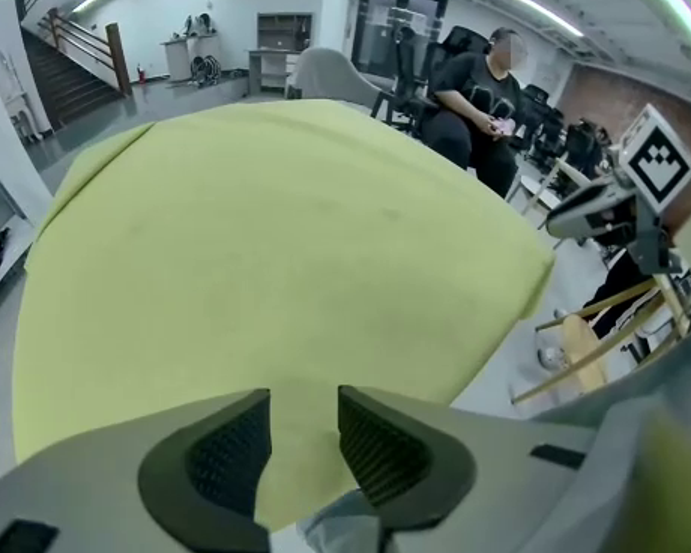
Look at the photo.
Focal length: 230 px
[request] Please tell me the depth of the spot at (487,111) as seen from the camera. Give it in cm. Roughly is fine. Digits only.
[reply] 103
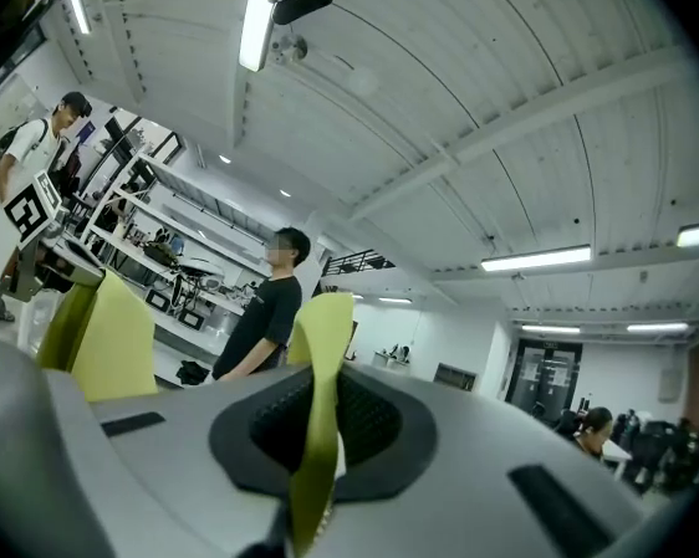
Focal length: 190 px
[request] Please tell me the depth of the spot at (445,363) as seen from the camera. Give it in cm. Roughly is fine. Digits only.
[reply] 355
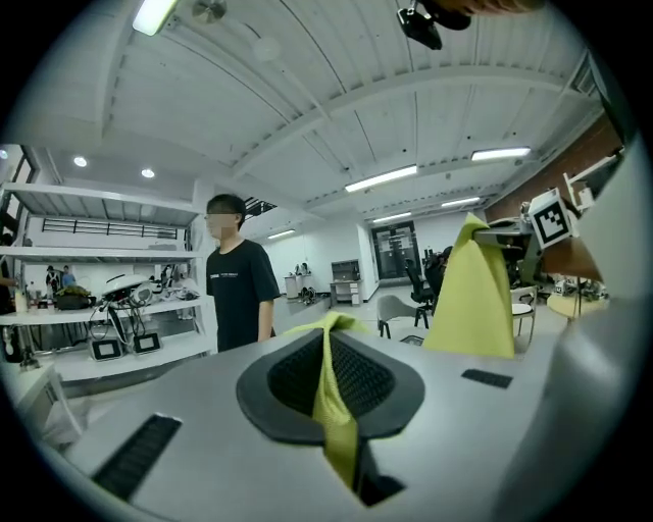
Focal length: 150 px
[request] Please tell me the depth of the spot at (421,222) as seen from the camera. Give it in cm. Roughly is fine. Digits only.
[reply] 498
